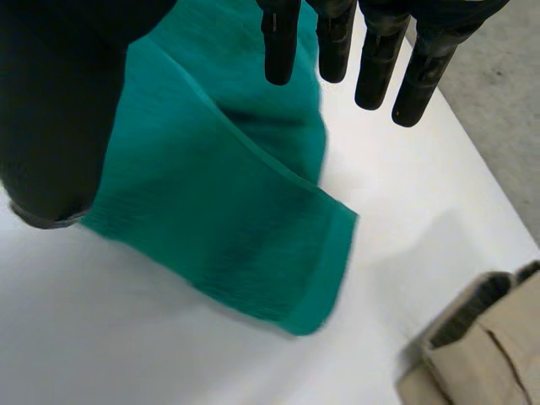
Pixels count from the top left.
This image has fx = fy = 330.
need distance the spot at pixel (361, 154) to the green towel @ (219, 193)

17cm

need distance the spot at pixel (109, 229) to the spot at pixel (399, 366)

21cm

need distance the spot at pixel (386, 259) to the spot at pixel (446, 359)

9cm

